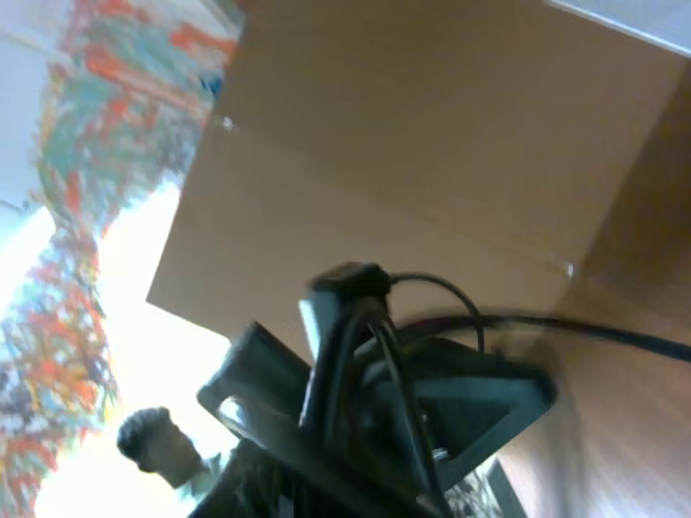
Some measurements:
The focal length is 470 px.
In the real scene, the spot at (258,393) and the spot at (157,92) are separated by 2.4 metres, point to point.
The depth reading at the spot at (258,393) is 0.3 metres.
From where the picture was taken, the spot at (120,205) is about 2.4 metres away.
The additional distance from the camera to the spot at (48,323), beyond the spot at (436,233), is 1.5 metres.
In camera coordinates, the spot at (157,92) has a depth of 2.3 metres.
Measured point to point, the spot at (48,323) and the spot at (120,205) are 0.8 metres apart.
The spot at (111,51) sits 2.3 metres from the camera.
